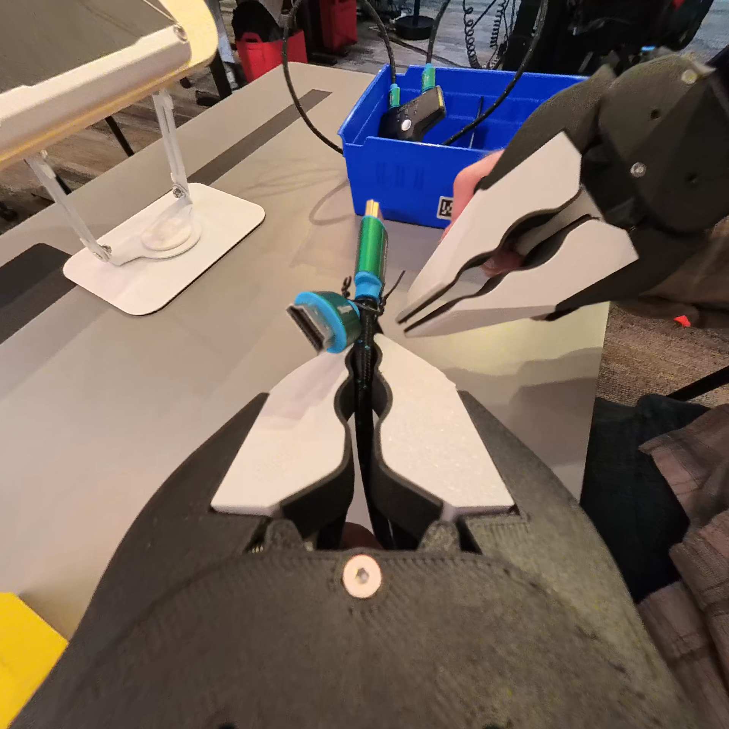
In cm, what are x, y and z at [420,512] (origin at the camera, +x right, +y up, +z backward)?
(1.2, -3.2, -6.6)

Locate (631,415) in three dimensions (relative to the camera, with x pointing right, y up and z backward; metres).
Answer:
(0.282, -0.054, -0.323)

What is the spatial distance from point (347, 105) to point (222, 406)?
0.638 meters

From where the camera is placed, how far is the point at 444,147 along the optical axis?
316 mm

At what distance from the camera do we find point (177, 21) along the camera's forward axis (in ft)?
0.994

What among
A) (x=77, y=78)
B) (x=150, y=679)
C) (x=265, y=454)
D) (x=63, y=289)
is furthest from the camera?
(x=63, y=289)

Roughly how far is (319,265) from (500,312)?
0.950 ft

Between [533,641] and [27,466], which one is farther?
[27,466]

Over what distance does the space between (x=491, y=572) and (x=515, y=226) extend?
0.128 m

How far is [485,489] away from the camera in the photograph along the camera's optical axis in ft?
0.216

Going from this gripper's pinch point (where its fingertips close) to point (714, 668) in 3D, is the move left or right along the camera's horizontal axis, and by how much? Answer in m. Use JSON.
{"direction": "right", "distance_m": 0.216}

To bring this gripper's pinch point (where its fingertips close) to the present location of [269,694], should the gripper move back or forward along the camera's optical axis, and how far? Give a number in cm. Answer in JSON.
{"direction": "back", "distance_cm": 10.4}

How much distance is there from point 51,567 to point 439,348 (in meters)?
0.362

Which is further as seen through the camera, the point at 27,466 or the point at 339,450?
the point at 27,466

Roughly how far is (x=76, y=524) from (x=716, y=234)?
19.58 inches

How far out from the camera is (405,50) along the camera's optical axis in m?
2.700

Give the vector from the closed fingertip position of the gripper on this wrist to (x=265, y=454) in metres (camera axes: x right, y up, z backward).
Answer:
(-0.024, -0.032, 0.068)

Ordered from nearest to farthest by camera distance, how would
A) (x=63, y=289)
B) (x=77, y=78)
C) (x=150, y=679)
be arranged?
1. (x=150, y=679)
2. (x=77, y=78)
3. (x=63, y=289)

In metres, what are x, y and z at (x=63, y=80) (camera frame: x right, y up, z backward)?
(-0.226, 0.213, -0.230)

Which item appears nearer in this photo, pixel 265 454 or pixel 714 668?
pixel 265 454

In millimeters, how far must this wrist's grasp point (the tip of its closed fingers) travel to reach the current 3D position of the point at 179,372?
249

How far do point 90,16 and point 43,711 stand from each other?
17.49 inches

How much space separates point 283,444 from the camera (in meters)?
0.077

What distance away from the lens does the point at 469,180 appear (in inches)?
6.50

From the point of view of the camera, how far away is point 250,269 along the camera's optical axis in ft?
1.246

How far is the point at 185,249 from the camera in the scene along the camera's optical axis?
38.9cm

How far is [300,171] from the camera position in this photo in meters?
0.488
